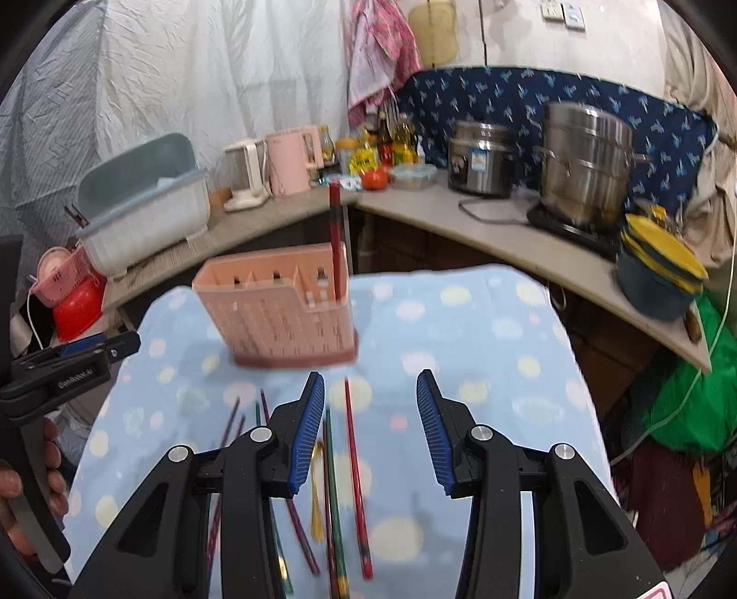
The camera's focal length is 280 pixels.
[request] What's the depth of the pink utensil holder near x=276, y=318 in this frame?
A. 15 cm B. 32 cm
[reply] B
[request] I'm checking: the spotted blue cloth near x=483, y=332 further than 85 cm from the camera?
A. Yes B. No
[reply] B
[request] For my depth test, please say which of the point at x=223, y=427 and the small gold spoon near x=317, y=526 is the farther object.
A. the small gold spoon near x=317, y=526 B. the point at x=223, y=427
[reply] B
